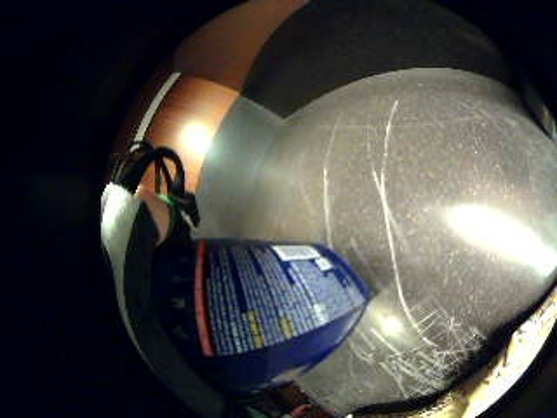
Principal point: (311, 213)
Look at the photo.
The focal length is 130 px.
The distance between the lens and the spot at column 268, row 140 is 0.178 m.
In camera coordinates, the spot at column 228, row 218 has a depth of 0.183 m.
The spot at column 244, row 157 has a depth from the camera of 0.177 m.
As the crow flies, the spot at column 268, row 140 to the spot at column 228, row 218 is 0.135 m.
